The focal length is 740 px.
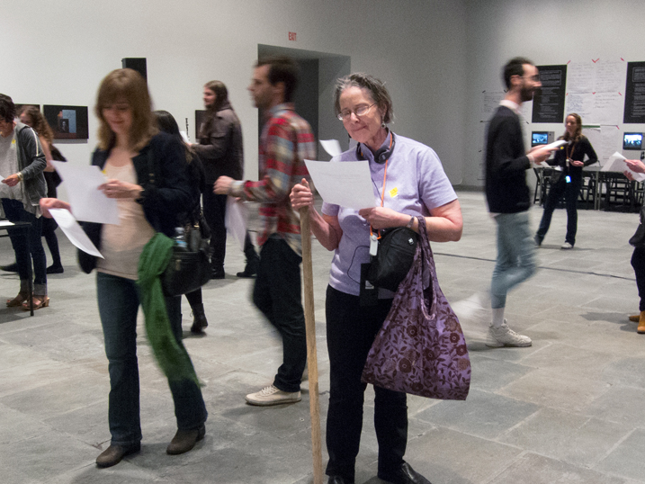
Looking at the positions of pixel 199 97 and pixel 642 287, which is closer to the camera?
pixel 642 287

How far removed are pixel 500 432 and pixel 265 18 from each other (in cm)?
1036

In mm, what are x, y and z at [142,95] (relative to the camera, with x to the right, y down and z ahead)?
(-640, -519, 2694)

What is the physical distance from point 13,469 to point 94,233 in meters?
0.97

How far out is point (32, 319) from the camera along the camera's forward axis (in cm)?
518

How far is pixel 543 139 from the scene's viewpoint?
48.9 ft

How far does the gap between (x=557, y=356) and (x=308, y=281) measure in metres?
2.51

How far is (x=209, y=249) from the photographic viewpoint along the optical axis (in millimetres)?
2886

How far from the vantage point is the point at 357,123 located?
229 cm

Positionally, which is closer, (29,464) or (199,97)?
(29,464)

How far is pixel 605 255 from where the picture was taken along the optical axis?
8.09 metres

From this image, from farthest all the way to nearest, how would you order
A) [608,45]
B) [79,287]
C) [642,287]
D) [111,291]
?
[608,45]
[79,287]
[642,287]
[111,291]

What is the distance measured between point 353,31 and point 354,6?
0.45m

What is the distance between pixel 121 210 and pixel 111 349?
1.75 feet

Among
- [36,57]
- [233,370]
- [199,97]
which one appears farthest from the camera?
[199,97]

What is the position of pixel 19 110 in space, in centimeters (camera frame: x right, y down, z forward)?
(-369, -160, 923)

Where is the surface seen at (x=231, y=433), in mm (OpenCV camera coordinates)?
(-394, 829, 3203)

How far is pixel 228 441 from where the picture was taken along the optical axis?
3.12 m

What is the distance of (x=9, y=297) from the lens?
585 centimetres

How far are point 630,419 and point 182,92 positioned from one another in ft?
30.1

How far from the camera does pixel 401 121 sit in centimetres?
1538

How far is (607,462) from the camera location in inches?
113

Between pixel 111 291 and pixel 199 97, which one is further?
pixel 199 97
